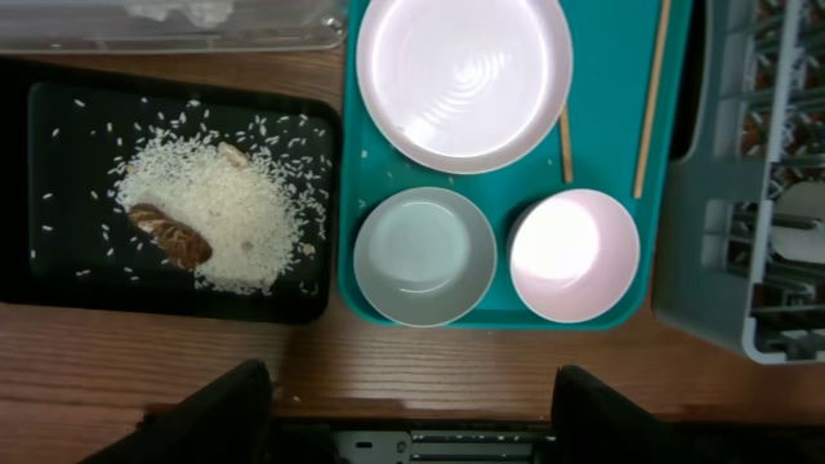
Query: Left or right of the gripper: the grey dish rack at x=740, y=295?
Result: The grey dish rack at x=740, y=295 lies to the gripper's right.
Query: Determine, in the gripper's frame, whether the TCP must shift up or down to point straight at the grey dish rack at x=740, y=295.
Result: In gripper coordinates, pointing straight at the grey dish rack at x=740, y=295 requires the gripper to move down.
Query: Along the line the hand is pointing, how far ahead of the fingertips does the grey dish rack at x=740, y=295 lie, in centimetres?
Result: Ignoring sideways offset, the grey dish rack at x=740, y=295 is ahead of the fingertips along the gripper's axis by 20.7 centimetres.
